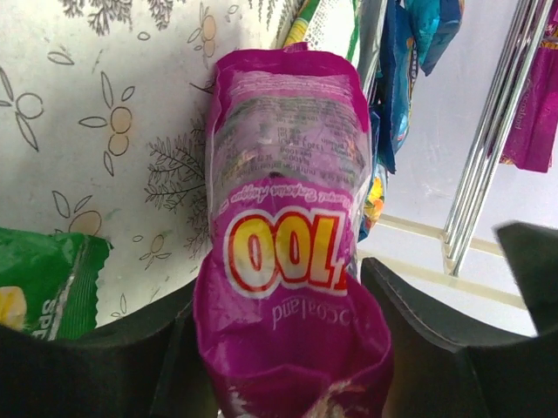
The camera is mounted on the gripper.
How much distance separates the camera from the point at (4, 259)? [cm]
8.4 cm, roughly.
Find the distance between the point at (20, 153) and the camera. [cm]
Depth: 9.8 cm.
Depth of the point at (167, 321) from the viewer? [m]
Close to 0.082 m.
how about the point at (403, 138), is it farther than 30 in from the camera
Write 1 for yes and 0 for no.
0
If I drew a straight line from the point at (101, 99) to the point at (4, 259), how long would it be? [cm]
It's about 5.5 cm.
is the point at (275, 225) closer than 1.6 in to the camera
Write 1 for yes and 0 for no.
0
